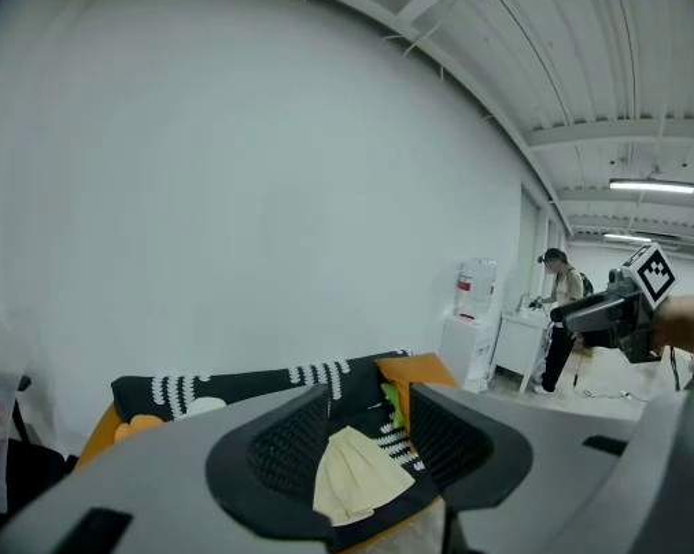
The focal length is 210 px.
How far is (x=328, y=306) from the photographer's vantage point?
1038mm

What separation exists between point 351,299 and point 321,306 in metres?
0.170

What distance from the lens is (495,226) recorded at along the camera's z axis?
1.760 metres

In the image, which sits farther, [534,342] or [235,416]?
[534,342]

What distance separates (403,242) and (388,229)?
0.134 meters

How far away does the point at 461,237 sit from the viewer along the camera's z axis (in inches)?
58.49

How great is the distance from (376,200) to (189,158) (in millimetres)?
911

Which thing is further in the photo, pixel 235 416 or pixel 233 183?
pixel 233 183

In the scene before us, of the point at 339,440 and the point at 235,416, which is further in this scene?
the point at 339,440

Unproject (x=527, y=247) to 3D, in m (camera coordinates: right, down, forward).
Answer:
(2.975, -0.508, 2.711)

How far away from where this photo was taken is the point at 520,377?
73.73 inches

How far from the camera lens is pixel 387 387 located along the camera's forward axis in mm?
1060

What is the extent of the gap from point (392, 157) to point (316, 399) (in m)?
1.312

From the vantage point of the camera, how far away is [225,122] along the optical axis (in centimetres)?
71.7

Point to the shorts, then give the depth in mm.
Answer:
[355,471], 638 mm

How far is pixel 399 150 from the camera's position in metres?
1.130

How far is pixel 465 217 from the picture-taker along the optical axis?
1.490 meters

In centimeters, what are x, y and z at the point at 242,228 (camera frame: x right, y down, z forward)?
(-44.1, -20.4, 82.1)
